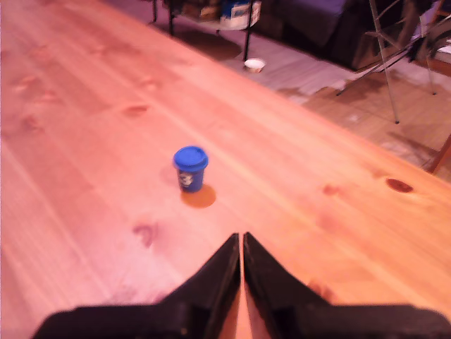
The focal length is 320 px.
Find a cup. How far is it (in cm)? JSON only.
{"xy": [190, 158], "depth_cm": 31.9}
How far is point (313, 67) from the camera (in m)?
2.401
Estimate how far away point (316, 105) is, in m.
1.971
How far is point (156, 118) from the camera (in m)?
0.448
